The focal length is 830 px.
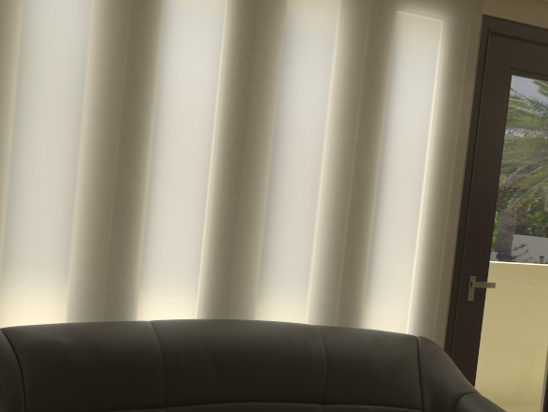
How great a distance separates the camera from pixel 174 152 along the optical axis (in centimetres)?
358

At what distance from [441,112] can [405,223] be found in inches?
22.6

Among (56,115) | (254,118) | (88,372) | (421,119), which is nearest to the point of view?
(88,372)

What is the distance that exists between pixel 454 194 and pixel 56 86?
6.43 ft

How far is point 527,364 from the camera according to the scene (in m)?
4.48

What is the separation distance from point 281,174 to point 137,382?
45.5 inches

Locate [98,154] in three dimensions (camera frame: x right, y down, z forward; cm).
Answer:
(-71, -21, 346)

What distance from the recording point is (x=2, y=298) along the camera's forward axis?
11.0ft

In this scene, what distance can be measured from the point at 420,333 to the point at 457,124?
1.07m

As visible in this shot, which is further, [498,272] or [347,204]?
[498,272]

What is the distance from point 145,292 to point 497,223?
191cm

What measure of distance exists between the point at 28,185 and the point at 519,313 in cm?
263

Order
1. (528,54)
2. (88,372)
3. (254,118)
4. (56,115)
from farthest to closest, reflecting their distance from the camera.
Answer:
(528,54)
(254,118)
(56,115)
(88,372)

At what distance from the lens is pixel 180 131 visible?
358 cm

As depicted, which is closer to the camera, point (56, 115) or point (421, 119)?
point (56, 115)

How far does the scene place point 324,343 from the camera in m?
3.53

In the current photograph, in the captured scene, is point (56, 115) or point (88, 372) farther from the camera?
point (56, 115)

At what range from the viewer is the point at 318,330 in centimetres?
360

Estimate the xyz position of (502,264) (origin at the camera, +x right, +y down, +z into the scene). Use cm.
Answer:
(122, 31, 436)

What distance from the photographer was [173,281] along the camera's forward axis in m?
3.61

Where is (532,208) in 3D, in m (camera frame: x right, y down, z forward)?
(1.40, 0.01, 4.41)

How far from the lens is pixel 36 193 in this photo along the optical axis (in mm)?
3381

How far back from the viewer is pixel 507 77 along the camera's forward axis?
13.9 ft
